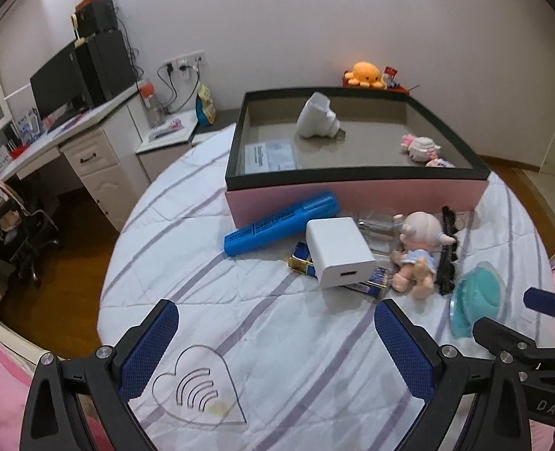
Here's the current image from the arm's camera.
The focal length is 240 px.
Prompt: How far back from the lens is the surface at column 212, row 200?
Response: 25.2 cm

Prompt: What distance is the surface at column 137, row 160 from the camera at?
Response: 101.5 cm

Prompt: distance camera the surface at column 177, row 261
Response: 20.1 cm

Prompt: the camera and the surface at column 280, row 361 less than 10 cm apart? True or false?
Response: false

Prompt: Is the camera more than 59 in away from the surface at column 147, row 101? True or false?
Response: false

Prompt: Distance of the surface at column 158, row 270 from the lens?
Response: 19.6 cm

